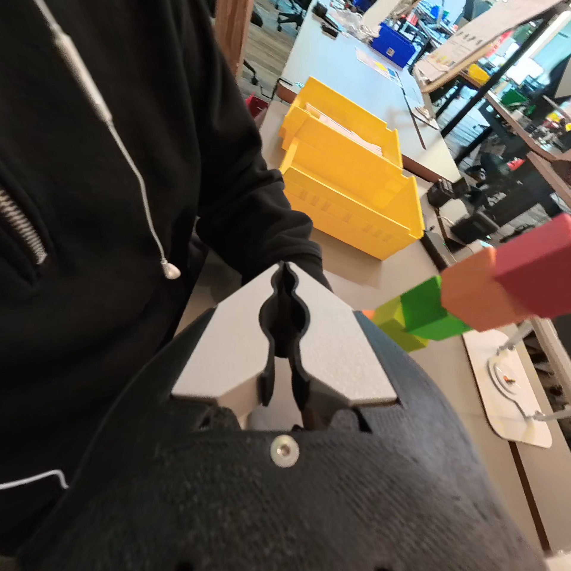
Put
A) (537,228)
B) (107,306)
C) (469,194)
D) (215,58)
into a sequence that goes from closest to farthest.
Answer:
1. (537,228)
2. (107,306)
3. (215,58)
4. (469,194)

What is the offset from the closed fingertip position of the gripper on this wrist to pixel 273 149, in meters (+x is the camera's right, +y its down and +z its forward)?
(-0.029, -0.315, 0.427)

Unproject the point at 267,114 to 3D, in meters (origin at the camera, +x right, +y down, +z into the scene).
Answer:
(-0.049, -0.463, 0.650)

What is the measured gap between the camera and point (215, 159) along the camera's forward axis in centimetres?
27.2

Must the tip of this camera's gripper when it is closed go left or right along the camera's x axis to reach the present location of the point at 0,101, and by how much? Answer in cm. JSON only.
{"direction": "left", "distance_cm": 13.2}

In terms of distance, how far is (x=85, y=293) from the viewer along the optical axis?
0.17 meters

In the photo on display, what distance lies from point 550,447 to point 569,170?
2.18 meters

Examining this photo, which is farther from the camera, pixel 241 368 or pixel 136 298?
pixel 136 298

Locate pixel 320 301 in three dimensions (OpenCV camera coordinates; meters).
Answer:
(0.014, 0.007, 0.100)

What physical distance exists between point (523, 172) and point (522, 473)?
2832 millimetres

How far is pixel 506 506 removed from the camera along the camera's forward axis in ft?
1.17

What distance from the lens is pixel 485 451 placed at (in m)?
0.39

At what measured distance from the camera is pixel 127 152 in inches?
6.87

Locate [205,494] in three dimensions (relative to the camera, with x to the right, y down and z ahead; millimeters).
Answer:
(-15, 38, 44)

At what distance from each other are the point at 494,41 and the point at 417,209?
987 mm

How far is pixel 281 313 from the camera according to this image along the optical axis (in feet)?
0.71

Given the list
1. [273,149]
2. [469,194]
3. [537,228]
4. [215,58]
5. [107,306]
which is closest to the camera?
[537,228]

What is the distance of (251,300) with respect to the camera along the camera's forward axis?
0.10 m

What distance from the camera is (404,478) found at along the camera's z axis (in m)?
0.05

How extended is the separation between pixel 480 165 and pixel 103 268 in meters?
4.42

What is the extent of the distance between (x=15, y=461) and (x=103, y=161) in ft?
0.72

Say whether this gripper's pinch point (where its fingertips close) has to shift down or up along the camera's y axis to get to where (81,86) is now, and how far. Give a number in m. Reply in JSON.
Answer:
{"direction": "up", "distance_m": 0.100}

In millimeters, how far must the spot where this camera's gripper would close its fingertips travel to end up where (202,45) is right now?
214

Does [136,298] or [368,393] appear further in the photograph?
[136,298]

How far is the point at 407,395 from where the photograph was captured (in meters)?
0.07

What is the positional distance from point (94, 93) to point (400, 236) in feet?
1.51
